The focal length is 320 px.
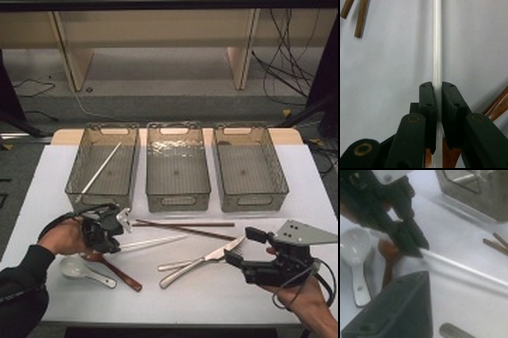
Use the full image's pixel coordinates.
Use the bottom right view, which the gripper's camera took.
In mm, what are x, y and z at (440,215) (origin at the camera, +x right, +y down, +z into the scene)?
(24, -53, 453)

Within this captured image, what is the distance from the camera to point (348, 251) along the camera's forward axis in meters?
0.438

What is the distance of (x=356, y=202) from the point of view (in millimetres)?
320

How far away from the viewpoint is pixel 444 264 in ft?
1.206

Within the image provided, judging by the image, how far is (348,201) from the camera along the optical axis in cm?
32.0

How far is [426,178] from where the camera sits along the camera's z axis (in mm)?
560

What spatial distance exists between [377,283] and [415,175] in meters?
0.267

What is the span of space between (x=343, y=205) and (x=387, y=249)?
9.1 cm

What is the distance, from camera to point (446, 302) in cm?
32.0

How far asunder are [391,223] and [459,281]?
0.091 metres

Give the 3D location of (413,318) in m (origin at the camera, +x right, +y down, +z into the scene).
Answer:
(-0.002, 0.017, 0.086)

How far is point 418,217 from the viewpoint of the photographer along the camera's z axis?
1.534 feet

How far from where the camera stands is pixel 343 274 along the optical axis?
418 millimetres

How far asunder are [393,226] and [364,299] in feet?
0.277

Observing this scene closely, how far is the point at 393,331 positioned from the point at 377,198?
0.877 feet

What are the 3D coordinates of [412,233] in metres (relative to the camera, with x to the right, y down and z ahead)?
(-0.011, -0.022, 0.359)

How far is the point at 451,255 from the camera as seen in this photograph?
14.83 inches
